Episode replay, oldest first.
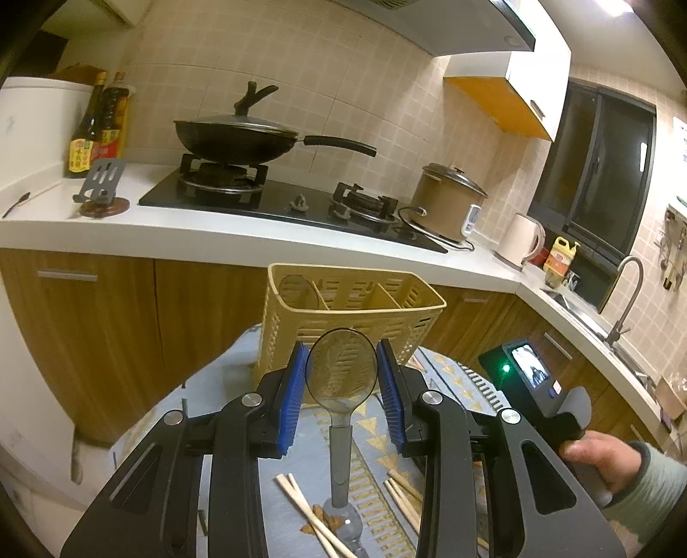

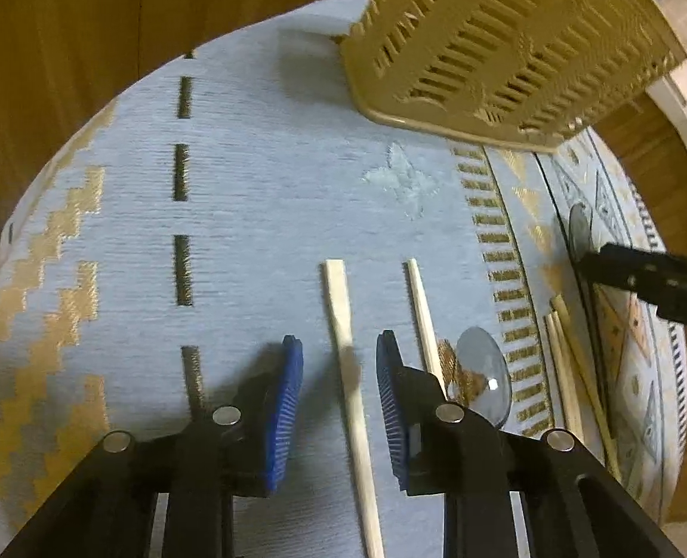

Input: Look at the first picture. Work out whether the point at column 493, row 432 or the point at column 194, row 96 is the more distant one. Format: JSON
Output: {"value": "point at column 194, row 96"}
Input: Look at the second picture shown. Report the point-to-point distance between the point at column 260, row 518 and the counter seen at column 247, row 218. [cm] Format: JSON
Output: {"value_cm": 11.4}
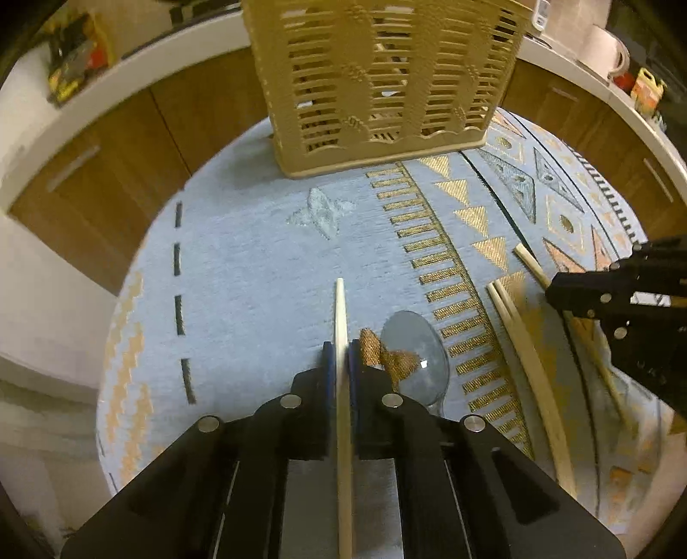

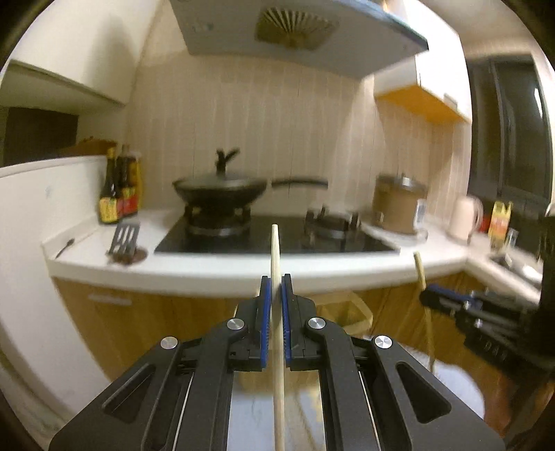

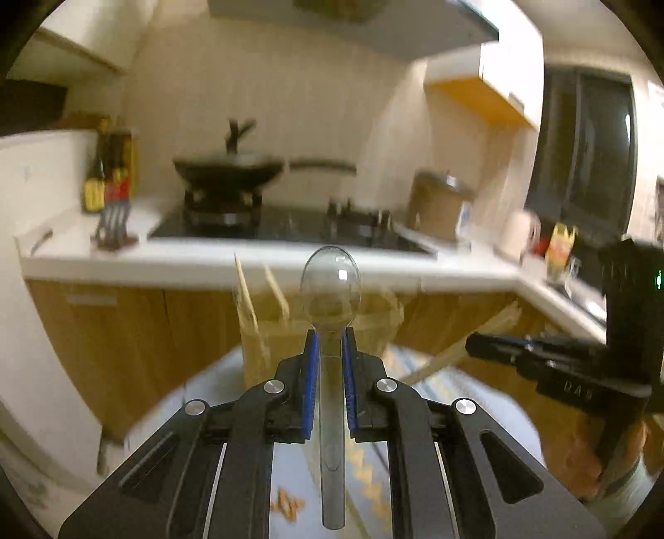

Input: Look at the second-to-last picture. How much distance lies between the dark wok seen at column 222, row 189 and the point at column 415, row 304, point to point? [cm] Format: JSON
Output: {"value_cm": 76.2}
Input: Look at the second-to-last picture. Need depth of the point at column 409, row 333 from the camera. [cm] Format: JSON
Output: {"value_cm": 69.6}
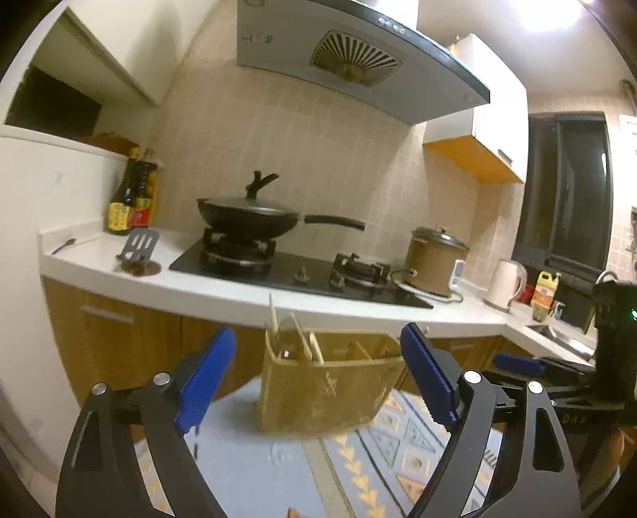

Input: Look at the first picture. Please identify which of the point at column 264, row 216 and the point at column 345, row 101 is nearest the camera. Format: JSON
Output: {"value": "point at column 264, row 216"}
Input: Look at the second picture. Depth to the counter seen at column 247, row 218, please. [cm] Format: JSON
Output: {"value_cm": 13.9}
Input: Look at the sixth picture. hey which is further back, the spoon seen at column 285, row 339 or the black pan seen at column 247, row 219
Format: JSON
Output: {"value": "black pan"}
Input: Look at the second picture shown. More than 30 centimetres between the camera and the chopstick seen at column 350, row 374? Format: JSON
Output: {"value": false}
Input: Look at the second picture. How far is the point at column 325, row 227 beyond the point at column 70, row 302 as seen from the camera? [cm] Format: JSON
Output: {"value_cm": 4.7}
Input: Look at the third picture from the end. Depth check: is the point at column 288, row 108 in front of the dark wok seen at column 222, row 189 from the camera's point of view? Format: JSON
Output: {"value": false}
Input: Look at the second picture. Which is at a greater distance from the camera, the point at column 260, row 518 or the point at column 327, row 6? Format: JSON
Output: {"value": "point at column 327, row 6"}
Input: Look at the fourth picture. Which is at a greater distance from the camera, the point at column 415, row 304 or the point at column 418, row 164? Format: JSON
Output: {"value": "point at column 418, row 164"}
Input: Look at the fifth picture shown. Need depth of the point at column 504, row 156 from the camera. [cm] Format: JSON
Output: {"value_cm": 104.3}
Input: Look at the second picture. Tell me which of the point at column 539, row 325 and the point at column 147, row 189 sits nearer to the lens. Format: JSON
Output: {"value": "point at column 147, row 189"}
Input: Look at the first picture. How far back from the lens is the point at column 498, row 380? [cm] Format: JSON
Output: {"value_cm": 18.9}
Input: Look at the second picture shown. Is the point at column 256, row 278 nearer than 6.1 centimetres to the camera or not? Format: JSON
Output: {"value": false}
